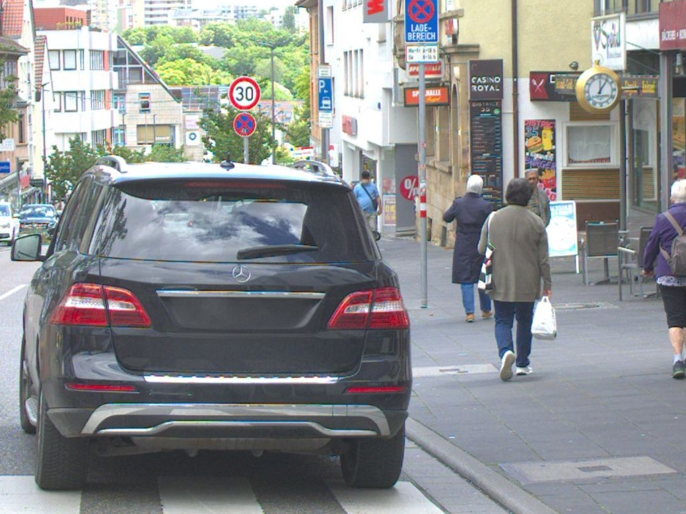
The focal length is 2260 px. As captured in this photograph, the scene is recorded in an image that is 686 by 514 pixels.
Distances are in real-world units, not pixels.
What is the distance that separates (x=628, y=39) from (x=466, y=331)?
52.0 feet

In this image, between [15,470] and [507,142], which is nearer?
[15,470]

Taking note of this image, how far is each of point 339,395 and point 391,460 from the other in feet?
2.55

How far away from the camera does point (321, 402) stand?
35.9ft

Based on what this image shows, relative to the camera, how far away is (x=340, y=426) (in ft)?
35.9

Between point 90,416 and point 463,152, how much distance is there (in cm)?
3932

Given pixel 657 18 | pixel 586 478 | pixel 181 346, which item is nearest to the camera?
pixel 181 346

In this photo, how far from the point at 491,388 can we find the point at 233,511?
261 inches

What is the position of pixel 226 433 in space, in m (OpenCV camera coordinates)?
(-0.56, 0.84, 10.83)

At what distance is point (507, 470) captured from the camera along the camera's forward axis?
13148 mm

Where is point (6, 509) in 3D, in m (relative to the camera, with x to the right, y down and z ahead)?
(-1.68, 1.25, 11.25)

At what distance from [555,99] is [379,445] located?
115 ft

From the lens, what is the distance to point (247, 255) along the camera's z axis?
11.1 metres

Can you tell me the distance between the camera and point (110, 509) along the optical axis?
11377 mm

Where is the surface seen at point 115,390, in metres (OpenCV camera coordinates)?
(-1.09, 0.64, 10.77)

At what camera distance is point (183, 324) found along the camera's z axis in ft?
35.7

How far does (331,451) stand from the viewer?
1119 centimetres

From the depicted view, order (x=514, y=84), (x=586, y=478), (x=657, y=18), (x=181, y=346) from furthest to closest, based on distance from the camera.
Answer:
(x=514, y=84) → (x=657, y=18) → (x=586, y=478) → (x=181, y=346)

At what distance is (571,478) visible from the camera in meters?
12.6

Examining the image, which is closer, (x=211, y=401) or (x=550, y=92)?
(x=211, y=401)

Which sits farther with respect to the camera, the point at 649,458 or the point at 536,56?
the point at 536,56

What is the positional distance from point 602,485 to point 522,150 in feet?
110

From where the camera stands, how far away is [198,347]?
1086 cm
